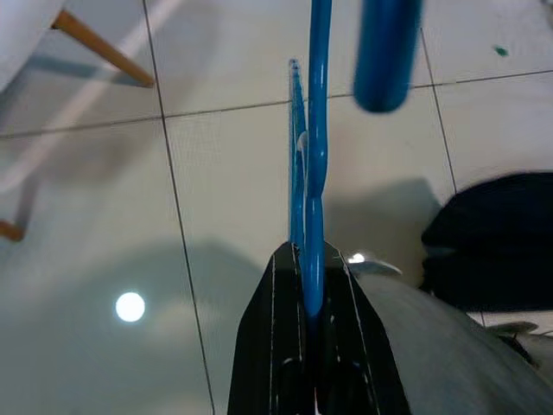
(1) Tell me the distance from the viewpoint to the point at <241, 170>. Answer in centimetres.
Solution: 68.7 centimetres
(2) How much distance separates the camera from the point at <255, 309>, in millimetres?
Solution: 74 millimetres
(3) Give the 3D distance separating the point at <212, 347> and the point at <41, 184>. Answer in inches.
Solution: 17.2 inches
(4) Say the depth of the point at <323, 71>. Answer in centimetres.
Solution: 7.7 centimetres
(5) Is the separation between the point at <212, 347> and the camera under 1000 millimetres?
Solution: yes
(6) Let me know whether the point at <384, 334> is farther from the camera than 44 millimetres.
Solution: yes
